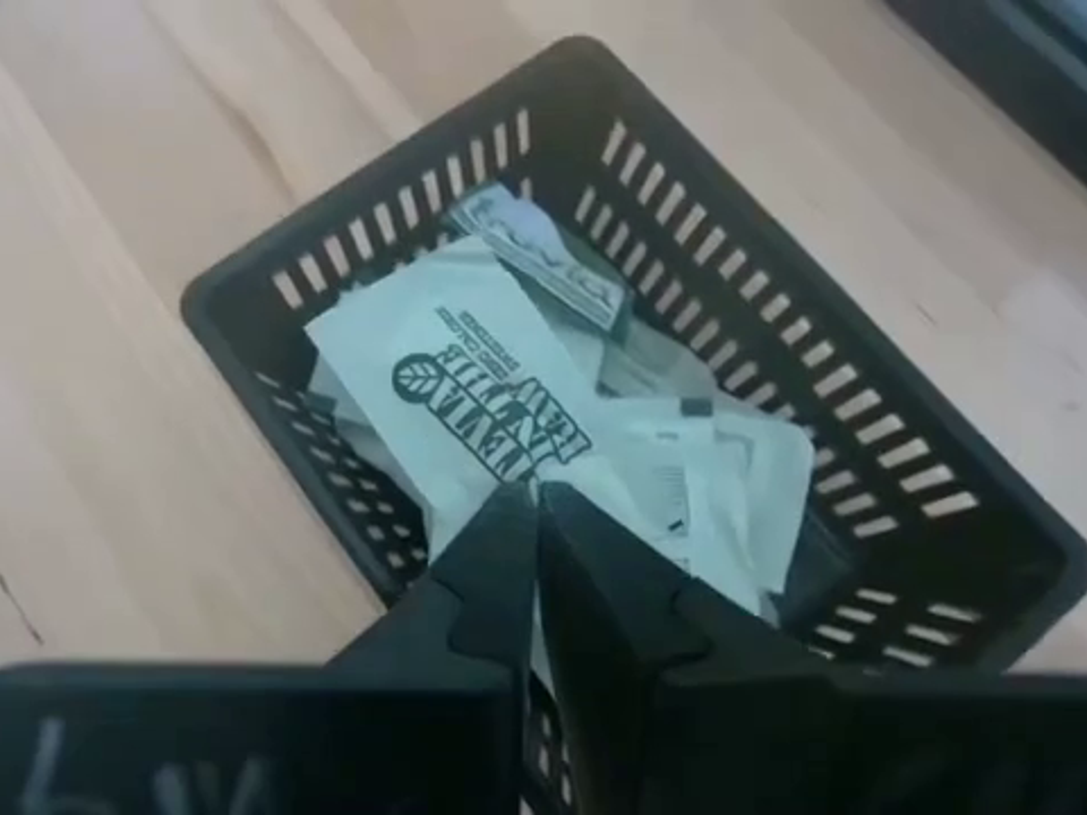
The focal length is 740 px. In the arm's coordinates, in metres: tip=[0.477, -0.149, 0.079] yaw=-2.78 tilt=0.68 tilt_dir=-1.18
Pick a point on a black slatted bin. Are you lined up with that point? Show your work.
Black slatted bin: pixel (945, 567)
Spot straight below the gripper: (512, 585)
Error right in the image ≈ 0.093 m
Error up in the image ≈ 0.001 m
Image right, in the arm's axes = (cos(yaw), sin(yaw)) = (cos(-2.78), sin(-2.78)) = (-0.935, -0.354)
Image up, in the arm's axes = (-sin(yaw), cos(yaw)) = (0.354, -0.935)
Move = error right * image right + error up * image up = 0.093 * (-0.935, -0.354) + 0.001 * (0.354, -0.935) = (-0.087, -0.034) m
New position = tip + move = (0.477, -0.149) + (-0.087, -0.034) = (0.390, -0.183) m
Distance to move = sqrt((-0.087)^2 + (-0.034)^2) = 0.093 m
Lined up (within 0.02 m)? 0.093 >= 0.02, so no
